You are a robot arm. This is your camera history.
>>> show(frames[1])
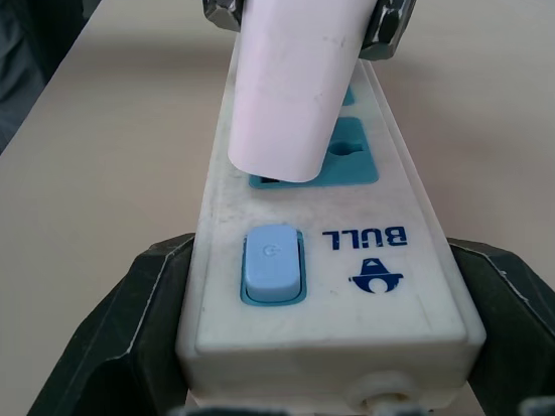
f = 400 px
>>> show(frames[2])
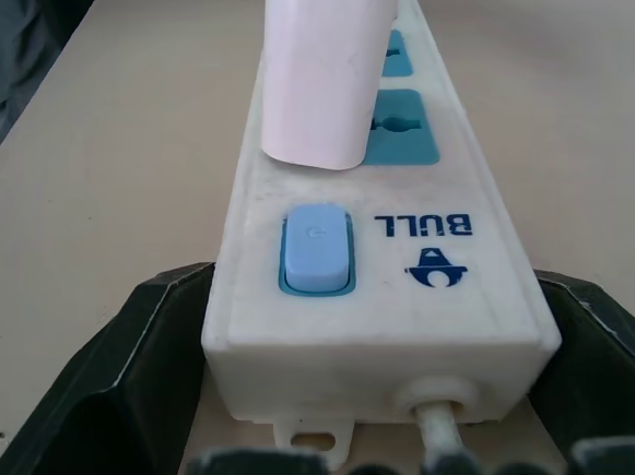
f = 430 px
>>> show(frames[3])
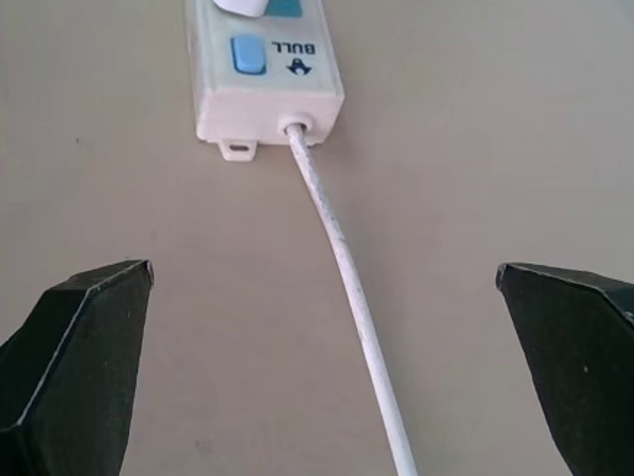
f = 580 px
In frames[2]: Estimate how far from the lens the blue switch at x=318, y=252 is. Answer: 74 millimeters.
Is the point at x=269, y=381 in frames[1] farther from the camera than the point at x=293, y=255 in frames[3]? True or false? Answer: False.
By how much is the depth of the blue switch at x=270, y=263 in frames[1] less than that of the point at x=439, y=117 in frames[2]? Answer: 28 millimeters.
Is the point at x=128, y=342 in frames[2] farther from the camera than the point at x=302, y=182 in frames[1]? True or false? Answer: False.
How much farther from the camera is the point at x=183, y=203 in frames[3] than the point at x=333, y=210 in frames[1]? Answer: 139 millimeters.
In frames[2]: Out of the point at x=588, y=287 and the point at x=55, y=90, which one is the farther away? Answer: The point at x=55, y=90.
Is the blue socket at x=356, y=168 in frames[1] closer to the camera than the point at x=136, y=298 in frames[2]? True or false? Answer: False.
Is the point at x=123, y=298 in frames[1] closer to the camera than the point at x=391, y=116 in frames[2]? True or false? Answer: True.
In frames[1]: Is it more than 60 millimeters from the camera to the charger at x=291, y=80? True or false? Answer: True.
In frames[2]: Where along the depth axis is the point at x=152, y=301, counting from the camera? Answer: 72 millimeters.
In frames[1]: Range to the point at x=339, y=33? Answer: 71 millimeters.
